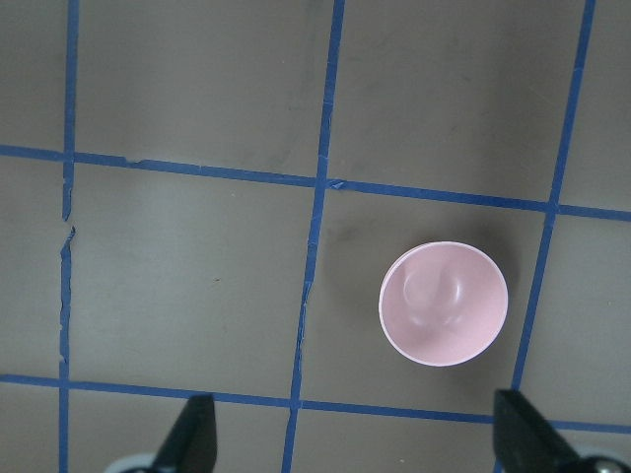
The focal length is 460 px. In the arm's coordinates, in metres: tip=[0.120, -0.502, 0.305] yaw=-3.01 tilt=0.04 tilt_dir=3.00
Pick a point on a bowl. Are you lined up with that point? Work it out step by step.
Bowl: pixel (444, 298)
Going straight down, the gripper lands at: (320, 260)
Error right in the image ≈ 0.128 m
Error up in the image ≈ -0.042 m
Image right, in the arm's axes = (cos(yaw), sin(yaw)) = (cos(-3.01), sin(-3.01)) = (-0.991, -0.131)
Image up, in the arm's axes = (-sin(yaw), cos(yaw)) = (0.131, -0.991)
Move = error right × image right + error up × image up = 0.128 × (-0.991, -0.131) + (-0.042) × (0.131, -0.991) = (-0.132, 0.025) m
New position = tip + move = (0.120, -0.502) + (-0.132, 0.025) = (-0.012, -0.477) m
Length of the move = √((-0.132)² + 0.025²) = 0.134 m
Lined up (within 0.02 m)? 0.134 ≥ 0.02, so no
